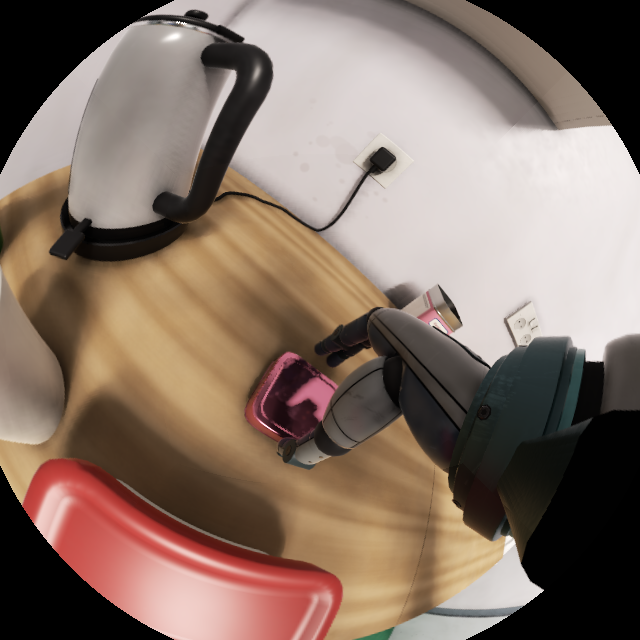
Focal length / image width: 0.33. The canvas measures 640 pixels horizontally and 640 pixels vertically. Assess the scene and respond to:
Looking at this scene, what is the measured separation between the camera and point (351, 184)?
35.0cm

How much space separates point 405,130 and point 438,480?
0.605 meters

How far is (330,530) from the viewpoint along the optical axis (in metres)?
0.123

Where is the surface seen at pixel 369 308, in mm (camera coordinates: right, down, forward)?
(88, -20, 369)

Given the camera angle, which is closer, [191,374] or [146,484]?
[146,484]

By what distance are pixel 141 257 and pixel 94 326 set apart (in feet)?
0.286

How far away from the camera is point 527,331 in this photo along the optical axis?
0.365m

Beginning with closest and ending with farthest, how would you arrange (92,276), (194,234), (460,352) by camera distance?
(460,352) < (92,276) < (194,234)

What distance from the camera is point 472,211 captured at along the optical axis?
29.7cm

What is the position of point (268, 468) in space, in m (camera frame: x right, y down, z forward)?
(-0.041, 0.117, 0.136)

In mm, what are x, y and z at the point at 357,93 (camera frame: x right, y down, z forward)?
(70, -421, 226)

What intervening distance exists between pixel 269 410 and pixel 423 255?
1.319ft

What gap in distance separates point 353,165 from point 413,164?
0.375 feet

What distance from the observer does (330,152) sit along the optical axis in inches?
12.60

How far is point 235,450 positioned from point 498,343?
62.5 cm

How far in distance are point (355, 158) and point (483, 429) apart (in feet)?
1.423

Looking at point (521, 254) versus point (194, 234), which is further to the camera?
point (521, 254)

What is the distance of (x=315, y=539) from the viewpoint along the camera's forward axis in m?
0.112

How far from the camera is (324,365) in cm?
23.3

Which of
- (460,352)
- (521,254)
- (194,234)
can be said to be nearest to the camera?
(460,352)

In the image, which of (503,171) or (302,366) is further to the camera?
(503,171)

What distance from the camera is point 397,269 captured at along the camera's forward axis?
0.426 m

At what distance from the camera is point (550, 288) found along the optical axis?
290mm
